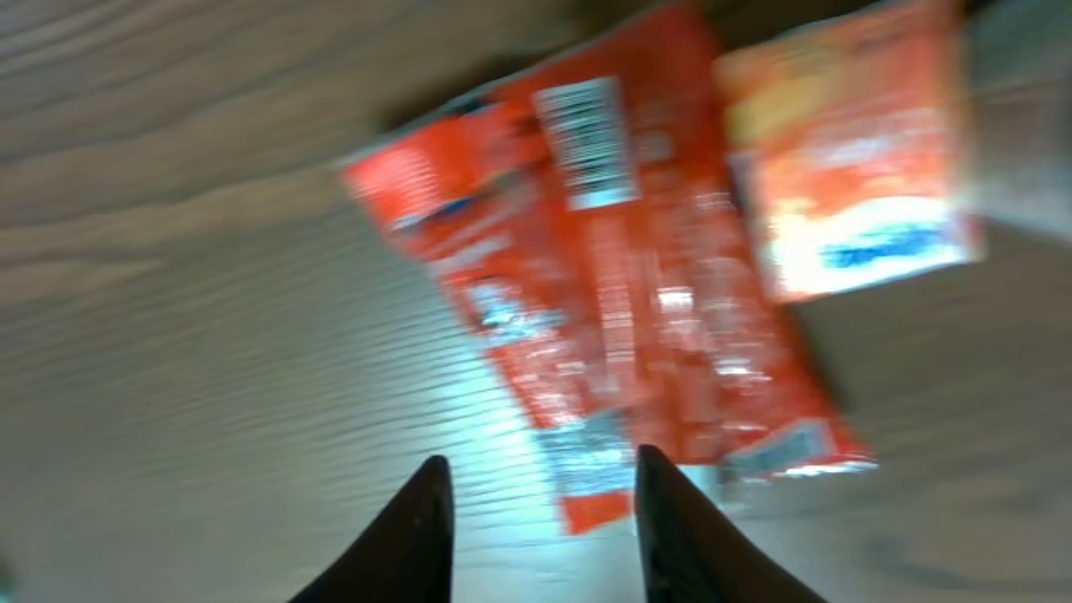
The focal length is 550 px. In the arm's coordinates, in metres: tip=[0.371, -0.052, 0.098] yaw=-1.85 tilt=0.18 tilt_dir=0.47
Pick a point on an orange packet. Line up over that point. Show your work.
Orange packet: pixel (846, 151)
Going straight down, the gripper lands at: (564, 337)
Error right in the image: about 0.074 m
Error up in the image: about 0.057 m
Image right, in the arm's axes = (cos(yaw), sin(yaw)) = (cos(-1.85), sin(-1.85)) = (-0.276, -0.961)
Image up, in the arm's axes = (-sin(yaw), cos(yaw)) = (0.961, -0.276)
Move = error right * image right + error up * image up = 0.074 * (-0.276, -0.961) + 0.057 * (0.961, -0.276) = (0.034, -0.087) m
Goal = tip + move = (0.371, -0.052) + (0.034, -0.087) = (0.405, -0.139) m
Length of the move = sqrt(0.034^2 + (-0.087)^2) = 0.093 m
Lined up before moving (within 0.02 m)? 0.093 >= 0.02, so no
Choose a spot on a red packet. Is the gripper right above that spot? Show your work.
Red packet: pixel (637, 287)
Going straight down, the gripper lands at: (564, 337)
Error right in the image: about 0.021 m
Error up in the image: about 0.017 m
Image right, in the arm's axes = (cos(yaw), sin(yaw)) = (cos(-1.85), sin(-1.85)) = (-0.276, -0.961)
Image up, in the arm's axes = (-sin(yaw), cos(yaw)) = (0.961, -0.276)
Move = error right * image right + error up * image up = 0.021 * (-0.276, -0.961) + 0.017 * (0.961, -0.276) = (0.011, -0.025) m
Goal = tip + move = (0.371, -0.052) + (0.011, -0.025) = (0.382, -0.077) m
Length of the move = sqrt(0.011^2 + (-0.025)^2) = 0.027 m
Lined up (within 0.02 m)? 0.027 >= 0.02, so no
